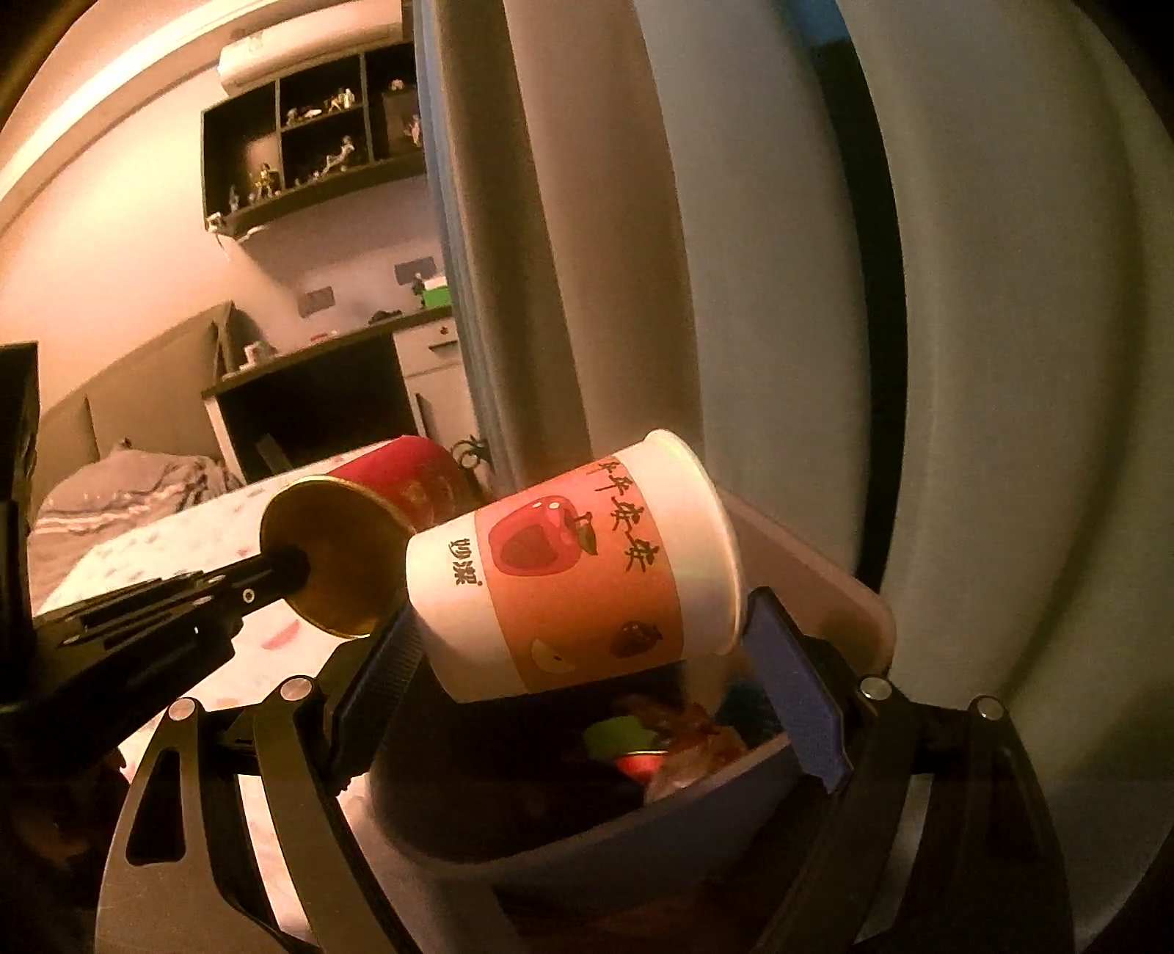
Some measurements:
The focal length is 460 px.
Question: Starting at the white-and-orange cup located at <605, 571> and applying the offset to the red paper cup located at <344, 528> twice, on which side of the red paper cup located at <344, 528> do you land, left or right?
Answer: left

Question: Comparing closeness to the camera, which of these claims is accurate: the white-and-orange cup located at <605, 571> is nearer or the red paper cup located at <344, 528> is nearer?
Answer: the white-and-orange cup is nearer

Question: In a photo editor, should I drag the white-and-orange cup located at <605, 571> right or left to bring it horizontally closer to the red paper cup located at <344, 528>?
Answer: left

